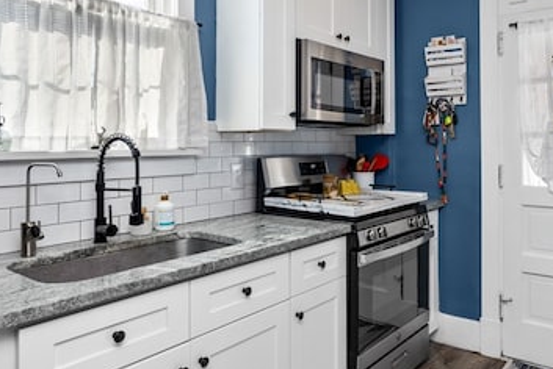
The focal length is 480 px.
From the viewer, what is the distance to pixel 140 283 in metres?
1.46

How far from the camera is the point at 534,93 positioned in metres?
2.54

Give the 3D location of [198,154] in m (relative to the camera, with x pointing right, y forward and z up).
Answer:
(-0.37, 2.40, 0.15)

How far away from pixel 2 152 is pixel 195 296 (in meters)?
0.82

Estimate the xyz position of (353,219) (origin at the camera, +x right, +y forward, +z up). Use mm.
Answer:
(368, 2265, -162)

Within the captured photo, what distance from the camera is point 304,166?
2.87m

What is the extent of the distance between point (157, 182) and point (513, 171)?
197 cm

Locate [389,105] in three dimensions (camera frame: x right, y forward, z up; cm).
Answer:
(76, 313, 53)

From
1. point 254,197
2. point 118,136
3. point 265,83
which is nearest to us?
point 118,136

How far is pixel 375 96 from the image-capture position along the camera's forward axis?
295cm

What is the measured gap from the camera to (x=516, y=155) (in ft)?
8.78

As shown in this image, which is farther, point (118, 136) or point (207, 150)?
point (207, 150)

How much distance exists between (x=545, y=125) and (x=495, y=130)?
0.30 metres

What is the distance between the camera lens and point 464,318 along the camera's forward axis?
298cm

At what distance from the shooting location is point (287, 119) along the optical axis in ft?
7.86

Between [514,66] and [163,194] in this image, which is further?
[514,66]

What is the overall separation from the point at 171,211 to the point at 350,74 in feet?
4.25

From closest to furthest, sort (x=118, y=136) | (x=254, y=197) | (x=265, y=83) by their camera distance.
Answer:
(x=118, y=136) → (x=265, y=83) → (x=254, y=197)

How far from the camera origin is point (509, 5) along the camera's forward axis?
262cm

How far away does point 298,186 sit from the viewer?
2.82m

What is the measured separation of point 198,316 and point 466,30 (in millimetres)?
2327

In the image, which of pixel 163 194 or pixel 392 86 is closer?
pixel 163 194

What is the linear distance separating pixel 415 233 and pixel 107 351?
1730 mm
